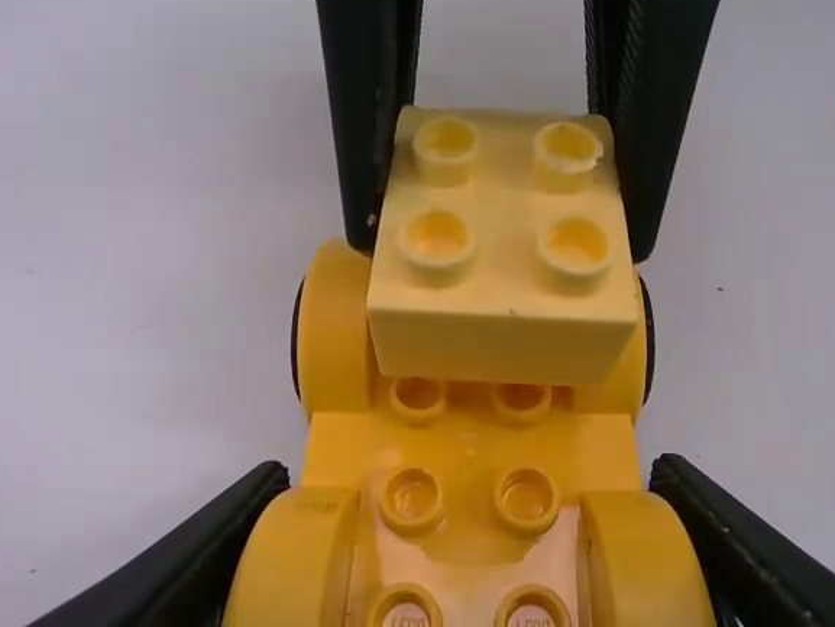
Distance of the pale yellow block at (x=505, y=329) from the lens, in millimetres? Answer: 69 mm
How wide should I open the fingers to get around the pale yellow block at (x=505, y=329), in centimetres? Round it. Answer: 3 cm
